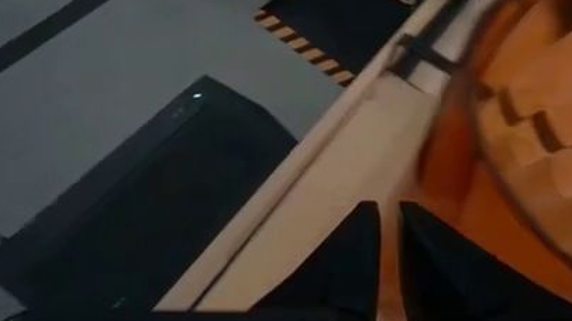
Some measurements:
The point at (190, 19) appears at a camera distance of 1.510 meters.
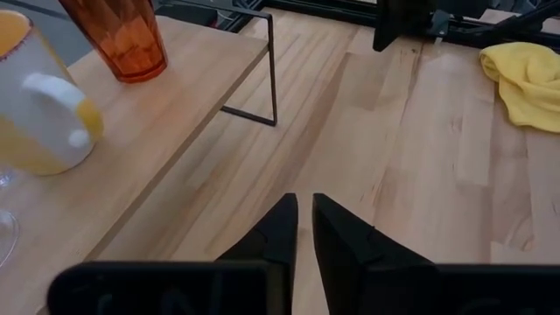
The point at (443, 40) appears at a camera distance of 0.604 meters.
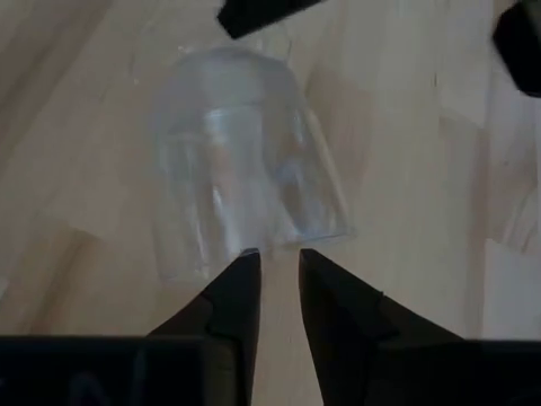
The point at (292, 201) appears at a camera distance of 0.189 meters.
